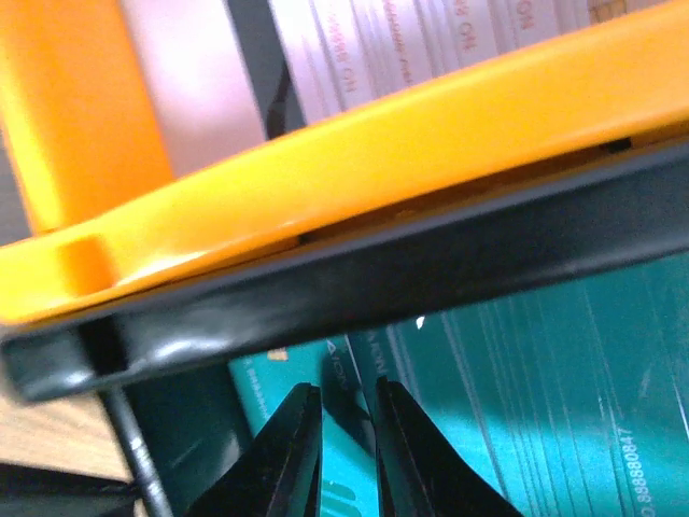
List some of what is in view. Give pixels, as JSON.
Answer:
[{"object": "yellow bin", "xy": [323, 195]}]

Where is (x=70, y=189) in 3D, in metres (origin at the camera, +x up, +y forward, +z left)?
(0.016, 0.094, 0.062)

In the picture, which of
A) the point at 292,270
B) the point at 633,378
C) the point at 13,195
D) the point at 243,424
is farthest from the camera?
the point at 13,195

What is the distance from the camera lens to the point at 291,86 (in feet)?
0.335

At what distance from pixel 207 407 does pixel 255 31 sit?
94mm

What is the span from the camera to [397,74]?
0.094m

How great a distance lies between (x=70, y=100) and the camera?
3.90 inches

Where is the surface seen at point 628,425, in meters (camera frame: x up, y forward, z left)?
(-0.037, 0.093, -0.063)

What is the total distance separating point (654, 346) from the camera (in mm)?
88

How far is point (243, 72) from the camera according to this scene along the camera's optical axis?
107mm

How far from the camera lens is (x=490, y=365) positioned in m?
0.097

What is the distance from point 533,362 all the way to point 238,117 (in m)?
0.094

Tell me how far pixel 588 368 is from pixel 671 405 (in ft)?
0.059

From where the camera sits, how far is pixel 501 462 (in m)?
0.102

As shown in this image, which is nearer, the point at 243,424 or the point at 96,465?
the point at 243,424

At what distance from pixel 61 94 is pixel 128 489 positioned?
100mm

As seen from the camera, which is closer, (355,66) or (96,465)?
(355,66)

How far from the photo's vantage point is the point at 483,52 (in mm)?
93
